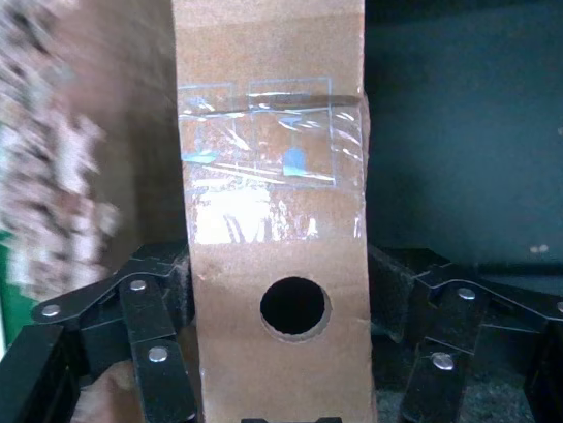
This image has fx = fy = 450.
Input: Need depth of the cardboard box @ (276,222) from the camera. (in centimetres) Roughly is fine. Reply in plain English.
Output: Approximately 14 centimetres.
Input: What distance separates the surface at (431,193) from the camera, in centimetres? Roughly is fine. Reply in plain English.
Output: The surface at (431,193) sits about 29 centimetres away.
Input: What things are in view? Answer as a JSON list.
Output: ["cardboard box", "clear tape", "black gripper fingers", "dark surface", "blurry pale textured material"]
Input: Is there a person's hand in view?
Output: No, there is no hand in view.
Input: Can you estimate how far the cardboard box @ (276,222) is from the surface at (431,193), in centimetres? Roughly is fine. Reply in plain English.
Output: Best guess: 18 centimetres.
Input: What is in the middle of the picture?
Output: A brown cardboard box
